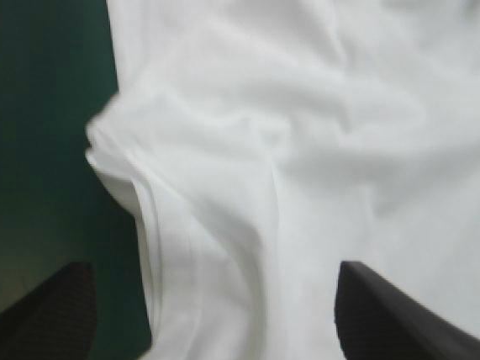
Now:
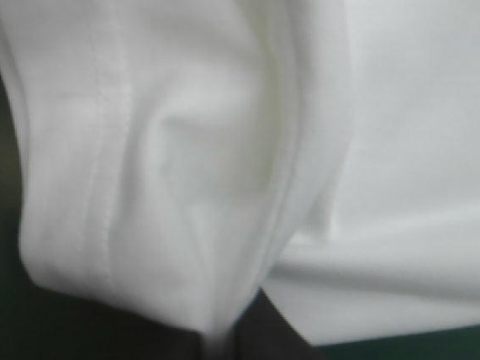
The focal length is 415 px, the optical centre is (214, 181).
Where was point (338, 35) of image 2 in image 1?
[307, 282]
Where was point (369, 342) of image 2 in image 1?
out of view
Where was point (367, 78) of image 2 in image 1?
[322, 301]
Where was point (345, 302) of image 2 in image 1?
out of view
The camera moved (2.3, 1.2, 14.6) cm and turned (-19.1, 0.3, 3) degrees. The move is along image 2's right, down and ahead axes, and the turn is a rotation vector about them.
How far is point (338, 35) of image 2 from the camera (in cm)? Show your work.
In image 1: (307, 282)
Lens distortion: small
With the camera's turn undone = (307, 282) rotated by (19.1, -0.3, -3) degrees = (304, 137)
Disparity in y = 137 - 35 = 102 px
Pixels from centre = 137 - 181 = -44 px
Depth = (focal length * move down - pixels from centre * move ahead) / disparity = (415 * 1.2 - (-44) * 14.6) / 102 = (498 - (-642.4)) / 102 = 1140.4 / 102 = 11.2 cm
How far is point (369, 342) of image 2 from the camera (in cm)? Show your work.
In image 1: out of view, so can't triangulate
Depth by eye ≈ 13.7 cm
